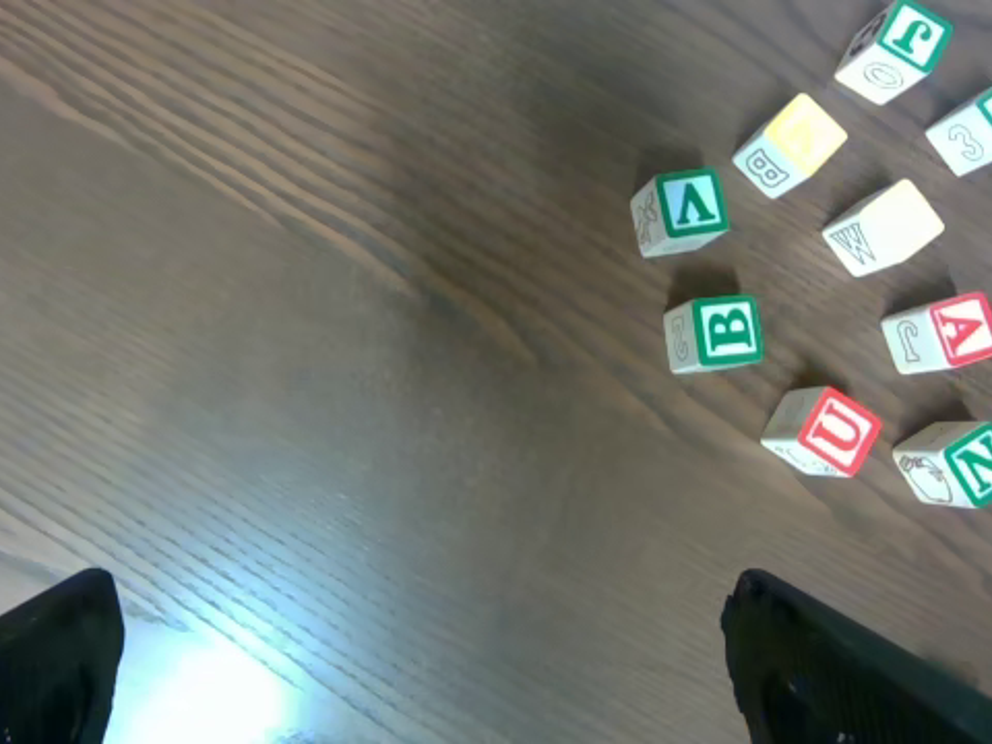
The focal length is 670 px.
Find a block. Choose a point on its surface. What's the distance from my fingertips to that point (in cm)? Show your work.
Where the fingertips would meet: at (411, 610), depth ≈ 9.5 cm
Block: at (796, 141), depth ≈ 30.7 cm
Forward = object depth - fingertip depth = 30.7 - 9.5 = 21.2 cm
Right of the fingertips ≈ 17.5 cm
Down from the fingertips ≈ -14.0 cm
Distance = √(forward² + right² + down²) = √(21.2² + 17.5² + (-14.0)²) = 30.8 cm
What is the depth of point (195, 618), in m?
0.299
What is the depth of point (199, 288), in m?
0.315
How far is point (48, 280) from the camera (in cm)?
31.1
